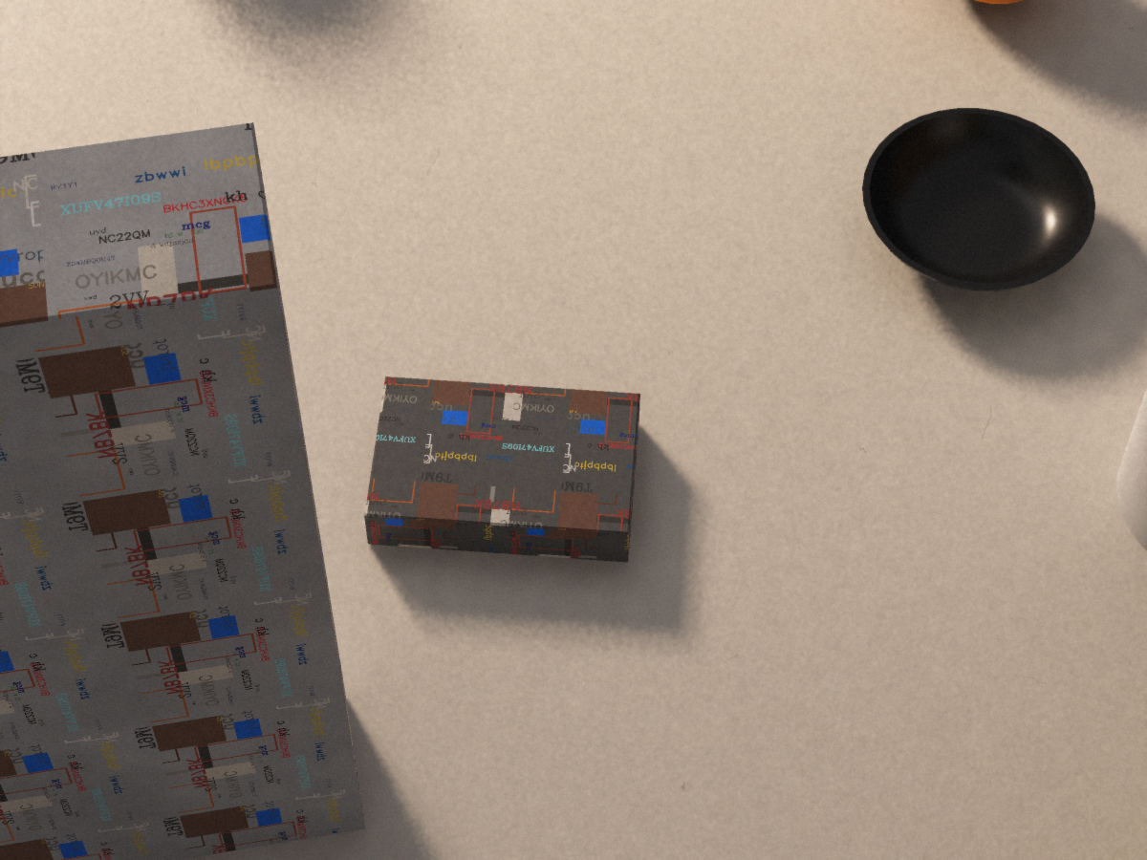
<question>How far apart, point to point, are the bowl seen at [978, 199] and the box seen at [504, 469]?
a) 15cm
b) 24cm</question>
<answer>b</answer>
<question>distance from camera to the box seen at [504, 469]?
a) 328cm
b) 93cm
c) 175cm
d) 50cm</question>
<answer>b</answer>
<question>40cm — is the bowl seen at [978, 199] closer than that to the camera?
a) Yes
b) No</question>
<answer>b</answer>
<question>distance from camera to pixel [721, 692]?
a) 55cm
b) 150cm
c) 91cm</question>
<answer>c</answer>
